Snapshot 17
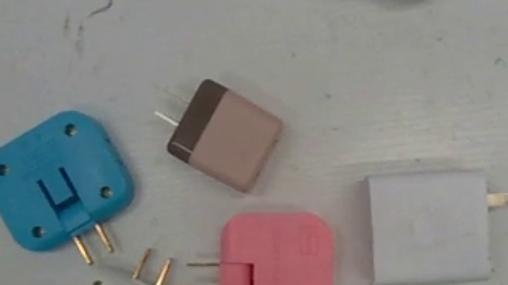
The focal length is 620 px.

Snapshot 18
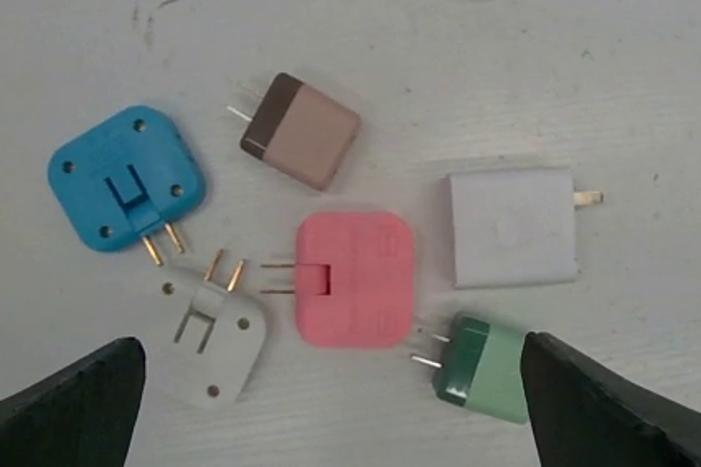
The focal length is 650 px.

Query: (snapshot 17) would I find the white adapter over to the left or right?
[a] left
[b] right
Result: b
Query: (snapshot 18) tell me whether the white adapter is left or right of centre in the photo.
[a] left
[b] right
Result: b
